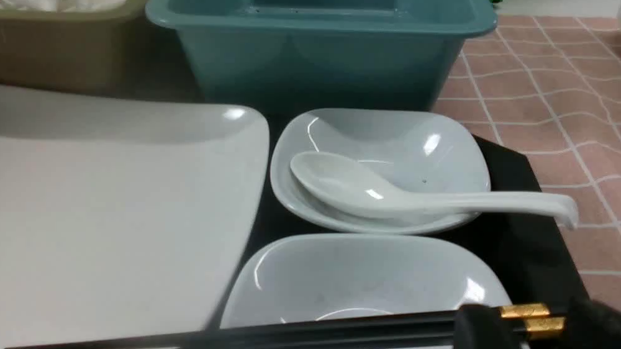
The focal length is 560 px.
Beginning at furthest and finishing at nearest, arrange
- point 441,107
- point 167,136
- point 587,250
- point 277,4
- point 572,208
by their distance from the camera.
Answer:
point 277,4 → point 441,107 → point 167,136 → point 587,250 → point 572,208

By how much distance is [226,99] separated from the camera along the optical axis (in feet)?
1.38

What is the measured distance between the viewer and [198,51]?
0.38m

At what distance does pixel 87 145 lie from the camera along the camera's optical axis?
402 millimetres

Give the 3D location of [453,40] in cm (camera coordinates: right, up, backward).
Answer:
(9.1, 8.6, -36.4)

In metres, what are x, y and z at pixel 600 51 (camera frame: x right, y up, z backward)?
(0.283, 0.120, -0.550)

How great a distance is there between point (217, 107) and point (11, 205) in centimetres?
14.3

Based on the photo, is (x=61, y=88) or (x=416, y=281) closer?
(x=416, y=281)

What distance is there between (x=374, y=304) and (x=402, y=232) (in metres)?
0.04

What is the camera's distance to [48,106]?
413mm

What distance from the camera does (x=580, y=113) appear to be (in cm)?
45.8

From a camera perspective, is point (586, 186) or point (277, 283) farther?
point (586, 186)

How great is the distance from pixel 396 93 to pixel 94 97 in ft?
0.72

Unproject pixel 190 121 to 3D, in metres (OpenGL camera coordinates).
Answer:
(-0.083, 0.037, -0.396)

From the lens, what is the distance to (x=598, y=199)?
14.61 inches

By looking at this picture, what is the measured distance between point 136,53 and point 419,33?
8.26 inches

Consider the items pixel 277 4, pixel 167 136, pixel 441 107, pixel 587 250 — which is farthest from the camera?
pixel 277 4

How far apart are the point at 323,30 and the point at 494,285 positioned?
18.5cm

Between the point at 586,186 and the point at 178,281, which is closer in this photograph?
the point at 178,281

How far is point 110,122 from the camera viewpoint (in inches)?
16.08

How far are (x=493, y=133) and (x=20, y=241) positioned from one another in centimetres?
33.4

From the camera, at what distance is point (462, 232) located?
32.4cm

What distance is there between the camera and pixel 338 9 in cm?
62.4
